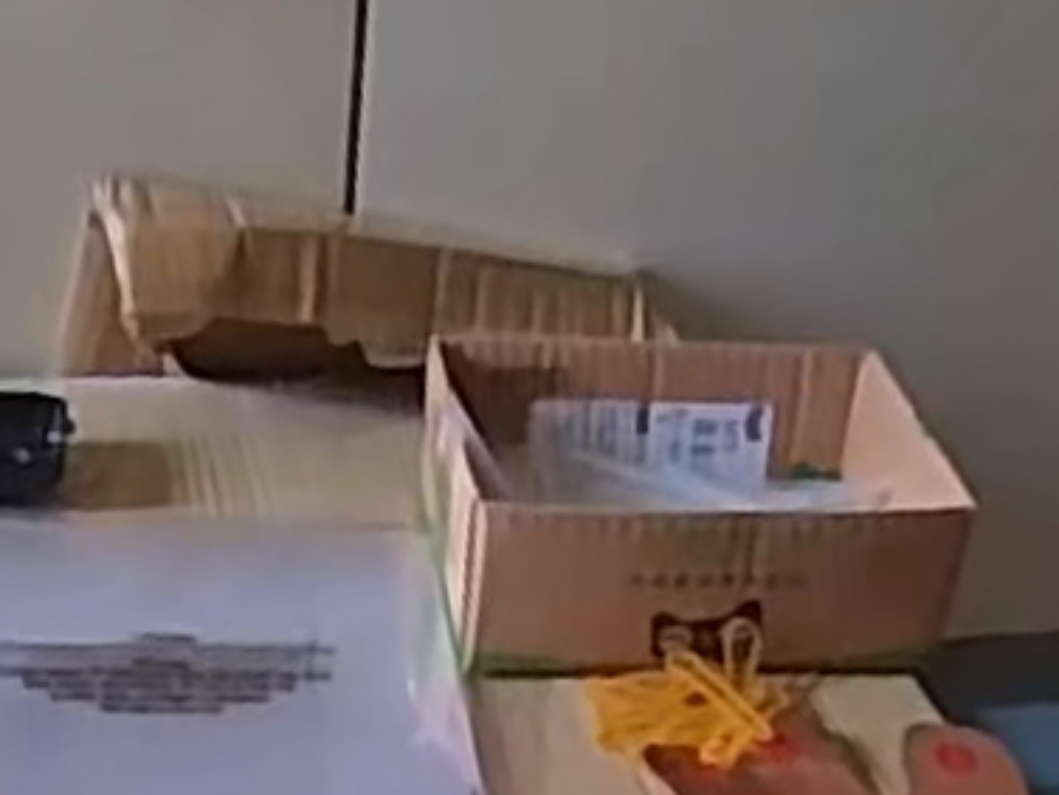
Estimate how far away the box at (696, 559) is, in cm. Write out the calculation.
Edges: (426, 508), (976, 508)
Real span: about 20.7 cm
Apparent span = 976 - 426 = 550 px
Focal length: about 2030 px
Depth = focal length * real span / apparent span = 2030 * 20.7 / 550 = 76.4 cm
